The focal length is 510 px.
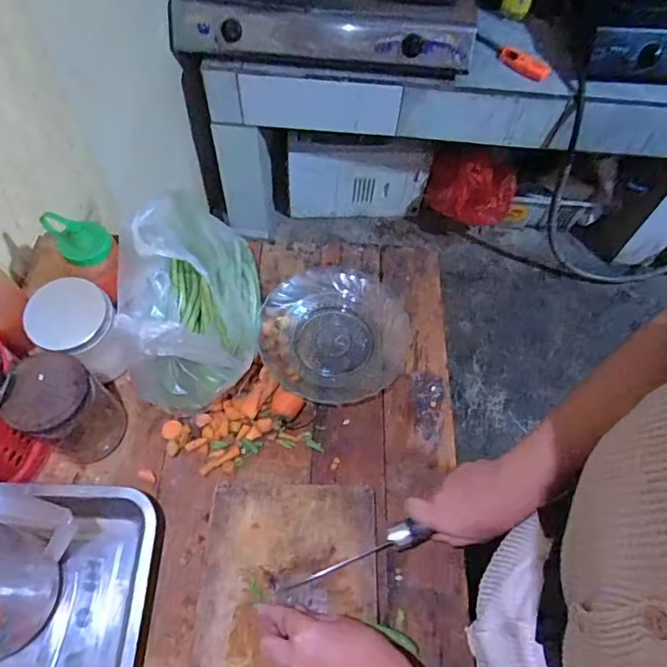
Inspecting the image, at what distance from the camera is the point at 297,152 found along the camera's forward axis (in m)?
1.51

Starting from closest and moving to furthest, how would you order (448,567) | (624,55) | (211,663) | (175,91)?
(211,663)
(448,567)
(624,55)
(175,91)

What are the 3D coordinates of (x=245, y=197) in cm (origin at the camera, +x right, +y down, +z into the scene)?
(-27.7, -42.6, 159.0)

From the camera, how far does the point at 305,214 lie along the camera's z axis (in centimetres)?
172.6

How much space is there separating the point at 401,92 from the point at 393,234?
24.18 inches

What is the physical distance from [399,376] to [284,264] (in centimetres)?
23.6

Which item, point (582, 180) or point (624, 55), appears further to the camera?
point (582, 180)

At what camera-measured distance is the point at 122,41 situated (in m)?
1.28

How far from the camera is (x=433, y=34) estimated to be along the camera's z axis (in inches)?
45.66

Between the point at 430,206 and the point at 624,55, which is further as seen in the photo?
the point at 430,206

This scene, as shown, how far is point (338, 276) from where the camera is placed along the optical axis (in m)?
0.68

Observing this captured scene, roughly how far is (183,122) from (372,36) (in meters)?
0.64

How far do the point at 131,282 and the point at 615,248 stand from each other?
1572 millimetres

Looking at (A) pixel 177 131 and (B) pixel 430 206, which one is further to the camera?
(B) pixel 430 206

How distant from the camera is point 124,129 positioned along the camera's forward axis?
1.51 meters

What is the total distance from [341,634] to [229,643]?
0.13 m

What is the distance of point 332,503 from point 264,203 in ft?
4.12

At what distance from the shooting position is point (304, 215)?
172.5 cm

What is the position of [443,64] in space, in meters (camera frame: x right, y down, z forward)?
(0.258, -0.631, 1.191)

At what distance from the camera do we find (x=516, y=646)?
367 millimetres

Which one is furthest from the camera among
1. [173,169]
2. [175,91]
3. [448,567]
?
[173,169]

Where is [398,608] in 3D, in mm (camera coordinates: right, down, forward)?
(66, 282, 520)

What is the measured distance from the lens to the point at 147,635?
1.652ft
